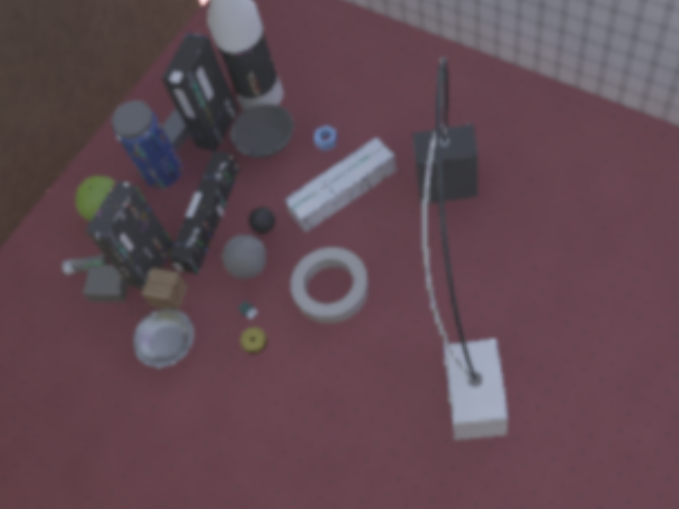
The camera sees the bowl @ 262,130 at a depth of 1.43 meters.
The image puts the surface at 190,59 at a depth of 1.30 meters.
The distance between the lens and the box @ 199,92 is 1.33 meters.
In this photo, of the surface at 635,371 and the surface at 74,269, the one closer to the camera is the surface at 635,371.
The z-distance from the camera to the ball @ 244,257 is 1.25 meters.
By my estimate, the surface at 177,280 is 1.27 meters from the camera.
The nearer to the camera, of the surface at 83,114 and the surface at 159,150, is the surface at 159,150.
